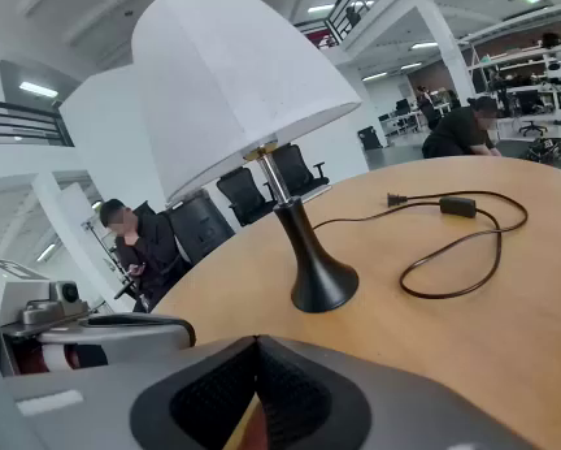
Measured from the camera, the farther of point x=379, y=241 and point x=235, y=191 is point x=235, y=191.
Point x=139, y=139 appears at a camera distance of 7 feet.
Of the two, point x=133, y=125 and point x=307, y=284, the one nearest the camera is point x=307, y=284.
